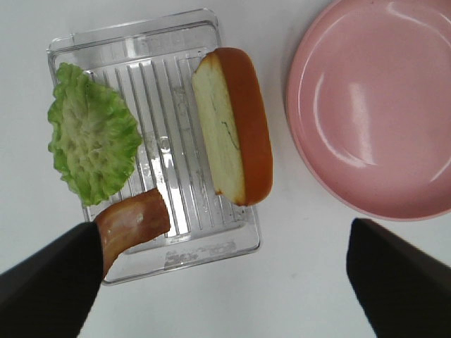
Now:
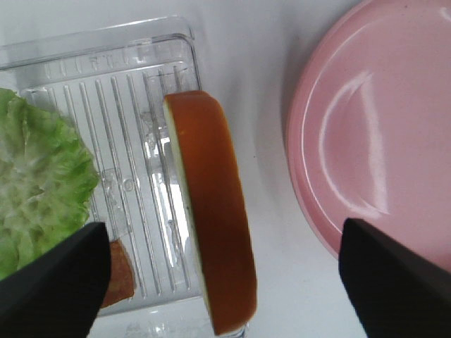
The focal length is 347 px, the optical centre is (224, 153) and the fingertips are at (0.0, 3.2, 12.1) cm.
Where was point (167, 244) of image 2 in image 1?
[195, 190]
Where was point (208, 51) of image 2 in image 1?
[225, 40]
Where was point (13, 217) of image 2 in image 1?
[84, 160]
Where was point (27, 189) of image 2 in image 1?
[91, 143]
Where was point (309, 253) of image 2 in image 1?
[309, 195]
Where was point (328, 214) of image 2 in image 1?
[323, 162]
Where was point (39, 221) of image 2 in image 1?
[99, 168]
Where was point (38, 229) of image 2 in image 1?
[99, 173]
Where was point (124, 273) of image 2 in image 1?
[162, 213]
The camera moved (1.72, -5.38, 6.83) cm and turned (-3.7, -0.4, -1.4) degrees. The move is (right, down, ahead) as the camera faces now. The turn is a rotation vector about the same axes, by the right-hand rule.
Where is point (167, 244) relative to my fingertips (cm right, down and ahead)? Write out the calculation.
Match in image 1: (195, 190)
Lens distortion: small
Corrected for the turn = (195, 190) rotated by (3.7, 0.4, 1.4) degrees = (197, 167)
Disparity in y = 167 - 244 = -77 px
Pixels from centre = 167 - 153 = 14 px
Depth = (focal length * move down - pixels from centre * move ahead) / disparity = (347 * (-5.38) - 14 * 6.83) / (-77) = (-1866.86 - 95.62) / (-77) = -1962.48 / (-77) = 25.5 cm
Right of the camera = (x - centre x) * depth / focal length = (167 - 224) * 25.5 / 347 = -4.2 cm
Down from the camera = (y - centre y) * depth / focal length = (244 - 153) * 25.5 / 347 = 6.7 cm
Offset = (right, down, depth) - fingertips = (-4.2, 6.7, 25.5) - (0.0, 3.2, 12.1) = (-4.2, 3.5, 13.4) cm
Between the fingers? no
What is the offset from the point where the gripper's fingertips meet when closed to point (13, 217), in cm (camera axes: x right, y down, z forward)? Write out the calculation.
Match in image 1: (84, 160)
Lens distortion: small
Corrected for the turn = (84, 160) rotated by (3.7, 0.4, 1.4) degrees = (87, 134)
Disparity in y = 134 - 217 = -83 px
Pixels from centre = 134 - 153 = -19 px
Depth = (focal length * move down - pixels from centre * move ahead) / disparity = (347 * (-5.38) - (-19) * 6.83) / (-83) = (-1866.86 - (-129.77)) / (-83) = -1737.09 / (-83) = 20.9 cm
Right of the camera ~ -12.5 cm
Down from the camera ~ 3.8 cm
Offset = (right, down, depth) - fingertips = (-12.5, 3.8, 20.9) - (0.0, 3.2, 12.1) = (-12.5, 0.6, 8.8) cm
Between the fingers? no
